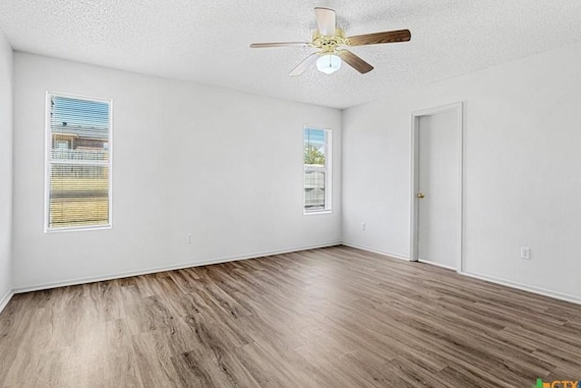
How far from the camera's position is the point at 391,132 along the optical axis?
4956 mm

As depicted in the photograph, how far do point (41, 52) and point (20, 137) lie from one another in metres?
0.95

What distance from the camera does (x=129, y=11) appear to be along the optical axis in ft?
8.30

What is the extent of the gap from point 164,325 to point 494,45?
4063 mm

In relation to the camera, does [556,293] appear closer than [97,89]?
Yes

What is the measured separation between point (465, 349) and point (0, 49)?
461 cm

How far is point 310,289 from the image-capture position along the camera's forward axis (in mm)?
3485

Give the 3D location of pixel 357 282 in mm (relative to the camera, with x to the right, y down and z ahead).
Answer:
(804, 1057, 3713)

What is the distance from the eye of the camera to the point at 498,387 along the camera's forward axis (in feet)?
5.87

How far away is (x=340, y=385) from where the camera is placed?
1.82 metres

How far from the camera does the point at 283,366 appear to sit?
6.63ft

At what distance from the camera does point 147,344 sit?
2.29 meters

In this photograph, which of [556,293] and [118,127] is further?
[118,127]

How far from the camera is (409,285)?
141 inches

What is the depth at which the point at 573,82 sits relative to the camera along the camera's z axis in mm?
3043

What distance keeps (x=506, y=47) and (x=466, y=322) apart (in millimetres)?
2721

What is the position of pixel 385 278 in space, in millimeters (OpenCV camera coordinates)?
(1178, 1048, 3857)

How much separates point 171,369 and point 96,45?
311cm

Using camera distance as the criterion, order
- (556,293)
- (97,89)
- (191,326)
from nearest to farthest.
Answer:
(191,326) → (556,293) → (97,89)

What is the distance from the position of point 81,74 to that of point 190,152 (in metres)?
1.51

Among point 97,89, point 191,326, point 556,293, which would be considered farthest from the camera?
point 97,89

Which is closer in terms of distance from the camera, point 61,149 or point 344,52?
point 344,52

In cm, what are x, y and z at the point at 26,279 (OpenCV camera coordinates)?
(-287, 93, 342)
